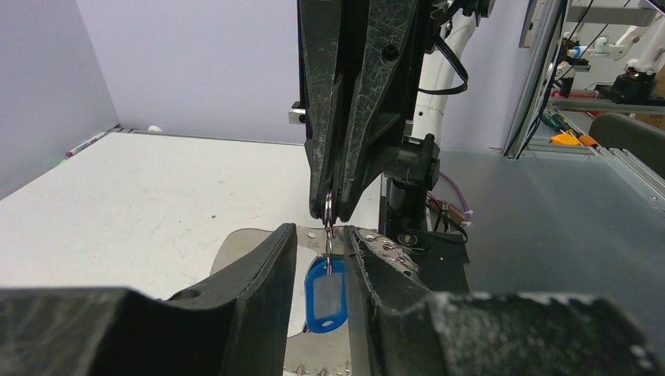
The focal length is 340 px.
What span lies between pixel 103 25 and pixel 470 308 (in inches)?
41.18

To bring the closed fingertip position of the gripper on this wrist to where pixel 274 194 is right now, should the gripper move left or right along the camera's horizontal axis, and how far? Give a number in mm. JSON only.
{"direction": "left", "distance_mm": 102}

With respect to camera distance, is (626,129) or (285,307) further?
(626,129)

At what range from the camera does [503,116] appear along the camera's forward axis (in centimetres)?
77.8

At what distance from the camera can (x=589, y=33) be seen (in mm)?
1100

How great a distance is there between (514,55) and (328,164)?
0.73 metres

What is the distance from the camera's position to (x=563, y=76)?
1158 mm

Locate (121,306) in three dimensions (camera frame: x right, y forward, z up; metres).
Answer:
(-0.020, 0.033, -0.011)

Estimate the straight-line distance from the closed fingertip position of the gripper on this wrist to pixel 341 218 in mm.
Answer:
12

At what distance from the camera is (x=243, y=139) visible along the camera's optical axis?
0.88 m

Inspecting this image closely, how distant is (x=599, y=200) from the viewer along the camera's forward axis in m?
0.65

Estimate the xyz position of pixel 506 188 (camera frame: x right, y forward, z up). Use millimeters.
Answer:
(355, 682, 8)

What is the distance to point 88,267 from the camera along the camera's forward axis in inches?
19.50

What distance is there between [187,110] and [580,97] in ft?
4.25

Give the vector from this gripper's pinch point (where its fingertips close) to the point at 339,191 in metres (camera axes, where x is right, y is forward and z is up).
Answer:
(0.009, 0.003, 0.017)

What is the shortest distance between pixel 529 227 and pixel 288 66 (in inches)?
23.89

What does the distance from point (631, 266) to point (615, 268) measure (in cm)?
2.6

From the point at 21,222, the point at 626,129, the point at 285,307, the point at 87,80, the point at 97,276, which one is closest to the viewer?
the point at 285,307

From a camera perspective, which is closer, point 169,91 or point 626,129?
point 169,91

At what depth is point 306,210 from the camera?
2.024ft

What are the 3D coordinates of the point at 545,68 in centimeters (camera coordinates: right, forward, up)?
(42.9, 67.1, 24.7)

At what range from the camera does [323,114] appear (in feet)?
0.53

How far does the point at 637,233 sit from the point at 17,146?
1.19 m

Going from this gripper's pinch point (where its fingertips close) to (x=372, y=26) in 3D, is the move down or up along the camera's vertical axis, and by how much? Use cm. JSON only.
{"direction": "up", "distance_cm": 9.5}

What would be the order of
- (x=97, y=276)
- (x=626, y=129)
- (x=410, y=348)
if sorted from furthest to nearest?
(x=626, y=129)
(x=97, y=276)
(x=410, y=348)

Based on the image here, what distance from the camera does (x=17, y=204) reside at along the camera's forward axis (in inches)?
24.62

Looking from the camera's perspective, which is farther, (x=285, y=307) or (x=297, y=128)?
(x=297, y=128)
